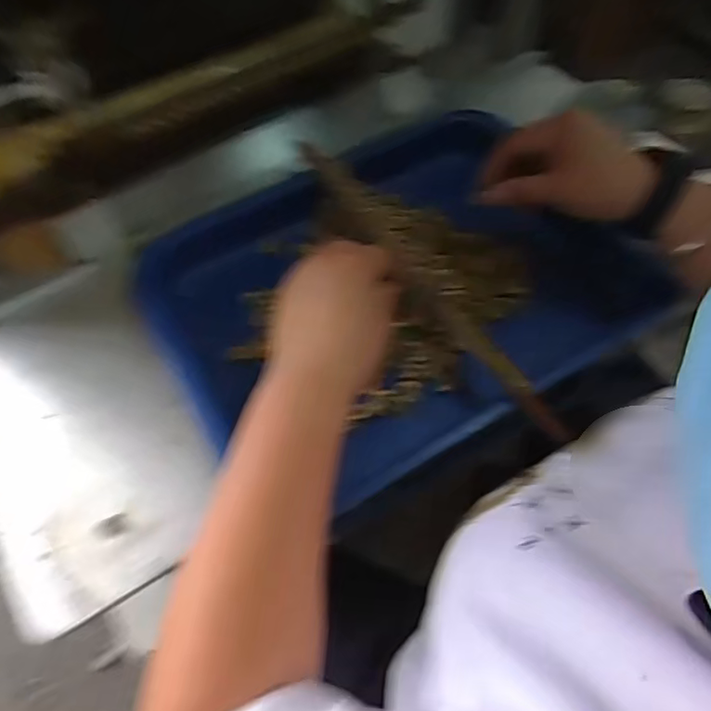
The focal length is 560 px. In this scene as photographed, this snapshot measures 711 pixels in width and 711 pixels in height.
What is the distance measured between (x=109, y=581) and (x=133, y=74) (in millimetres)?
827

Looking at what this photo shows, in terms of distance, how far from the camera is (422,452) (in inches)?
15.09

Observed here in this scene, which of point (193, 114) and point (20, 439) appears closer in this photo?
point (20, 439)

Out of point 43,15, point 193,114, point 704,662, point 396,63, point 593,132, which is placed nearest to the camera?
point 704,662

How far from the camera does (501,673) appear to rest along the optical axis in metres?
0.206

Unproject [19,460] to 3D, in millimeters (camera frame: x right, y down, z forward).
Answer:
(-261, 82, 436)

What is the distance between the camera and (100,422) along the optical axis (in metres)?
0.449

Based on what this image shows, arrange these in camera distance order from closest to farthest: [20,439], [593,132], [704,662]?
[704,662], [593,132], [20,439]

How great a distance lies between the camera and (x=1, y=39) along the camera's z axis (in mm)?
382

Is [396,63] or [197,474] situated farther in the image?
[396,63]

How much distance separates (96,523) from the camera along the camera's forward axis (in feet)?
1.333

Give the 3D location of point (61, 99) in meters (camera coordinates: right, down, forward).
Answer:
(-0.229, -0.199, 0.436)

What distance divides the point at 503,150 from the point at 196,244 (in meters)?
0.283

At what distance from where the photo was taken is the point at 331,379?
1.065 feet

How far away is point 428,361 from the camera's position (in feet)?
1.466

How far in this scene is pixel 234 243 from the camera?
0.524m

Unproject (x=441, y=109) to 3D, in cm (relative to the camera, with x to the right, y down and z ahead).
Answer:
(9.7, -27.9, 63.5)

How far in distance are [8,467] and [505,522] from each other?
379 millimetres

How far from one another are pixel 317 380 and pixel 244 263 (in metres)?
0.246

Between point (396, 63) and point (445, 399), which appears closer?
point (445, 399)

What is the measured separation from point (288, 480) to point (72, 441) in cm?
23.8

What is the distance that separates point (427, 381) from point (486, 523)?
0.183 meters

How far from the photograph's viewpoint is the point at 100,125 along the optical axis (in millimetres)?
470
